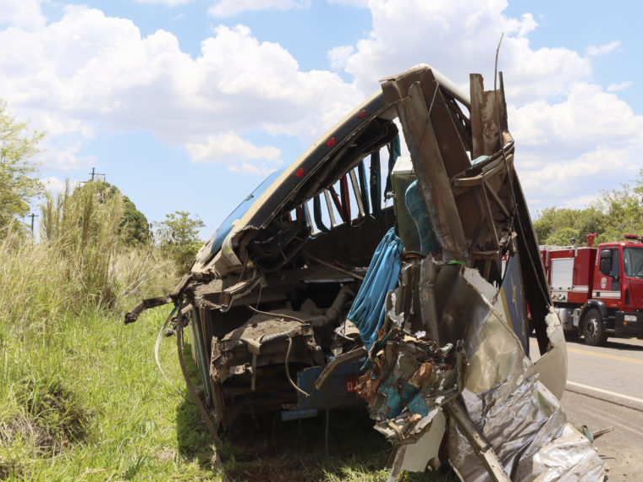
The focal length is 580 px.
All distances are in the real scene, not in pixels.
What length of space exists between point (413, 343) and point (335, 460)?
195 centimetres

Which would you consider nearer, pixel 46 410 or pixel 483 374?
pixel 483 374

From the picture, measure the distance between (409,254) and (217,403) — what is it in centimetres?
203

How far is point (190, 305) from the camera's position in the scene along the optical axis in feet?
17.1

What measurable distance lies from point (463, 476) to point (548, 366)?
0.85 meters

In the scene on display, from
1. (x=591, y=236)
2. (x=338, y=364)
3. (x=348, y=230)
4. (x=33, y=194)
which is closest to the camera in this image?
(x=338, y=364)

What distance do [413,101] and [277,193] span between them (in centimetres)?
154

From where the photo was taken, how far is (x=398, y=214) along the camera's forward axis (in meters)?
3.54

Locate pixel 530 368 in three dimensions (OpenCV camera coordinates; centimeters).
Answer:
(103, 63, 284)

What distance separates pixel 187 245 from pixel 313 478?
23835mm

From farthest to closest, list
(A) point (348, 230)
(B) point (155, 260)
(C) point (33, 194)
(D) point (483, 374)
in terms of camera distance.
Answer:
1. (B) point (155, 260)
2. (C) point (33, 194)
3. (A) point (348, 230)
4. (D) point (483, 374)

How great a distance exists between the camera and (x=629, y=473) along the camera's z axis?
4.35m

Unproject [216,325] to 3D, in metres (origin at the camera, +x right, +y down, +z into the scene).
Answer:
(-0.89, 0.72, 4.92)

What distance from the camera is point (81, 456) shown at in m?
3.99

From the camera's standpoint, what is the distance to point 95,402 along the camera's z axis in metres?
4.91

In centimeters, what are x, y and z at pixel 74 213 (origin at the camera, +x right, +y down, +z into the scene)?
(-332, -37, 787)

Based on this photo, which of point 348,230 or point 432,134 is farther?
point 348,230

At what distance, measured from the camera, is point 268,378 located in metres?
4.37

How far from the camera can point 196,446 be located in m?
4.87

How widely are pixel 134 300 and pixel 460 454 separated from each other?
24.9 ft

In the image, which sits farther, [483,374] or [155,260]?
[155,260]

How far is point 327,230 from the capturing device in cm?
671

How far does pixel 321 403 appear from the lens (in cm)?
425
